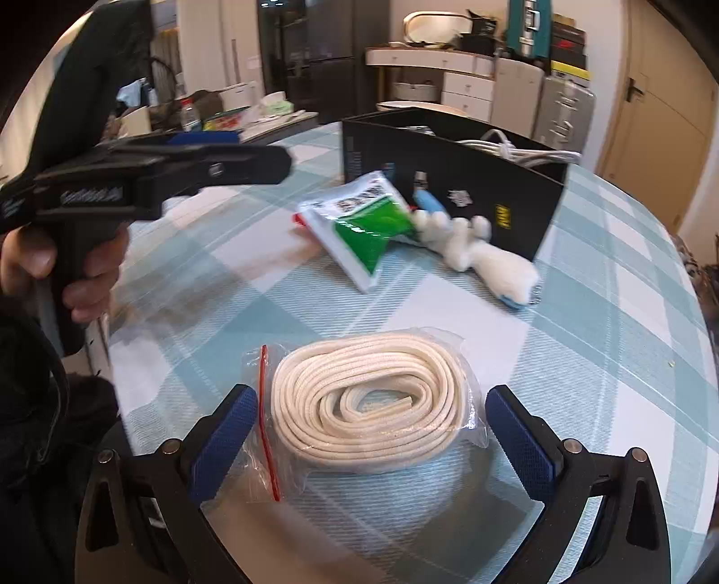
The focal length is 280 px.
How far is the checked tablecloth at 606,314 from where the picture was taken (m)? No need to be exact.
~0.15 m
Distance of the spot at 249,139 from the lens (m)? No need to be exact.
~0.77 m
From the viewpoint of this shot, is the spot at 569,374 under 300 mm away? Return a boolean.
true
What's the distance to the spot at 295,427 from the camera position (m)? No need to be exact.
~0.10 m
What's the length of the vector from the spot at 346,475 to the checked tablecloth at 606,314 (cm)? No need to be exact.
~21 cm
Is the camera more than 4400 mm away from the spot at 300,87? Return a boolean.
false
